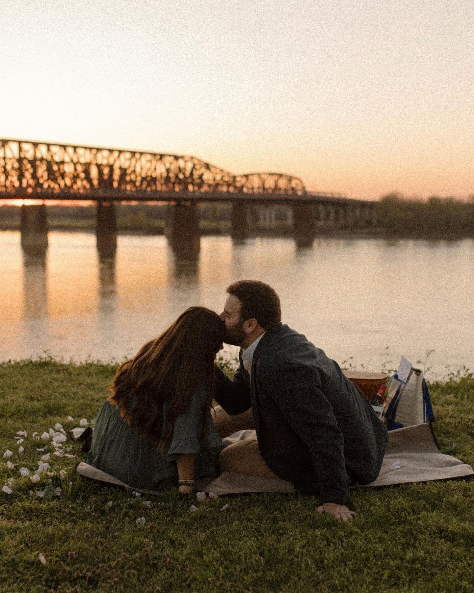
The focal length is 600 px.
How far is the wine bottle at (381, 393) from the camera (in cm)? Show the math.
Opposite edges: (382, 384), (377, 405)
Physical span ≈ 22.1 cm
Apparent span = √((382 - 377)² + (405 - 384)²) = 22 px
Distance = focal length × physical span / apparent span = 600 × 22.1 / 22 = 602.7 cm
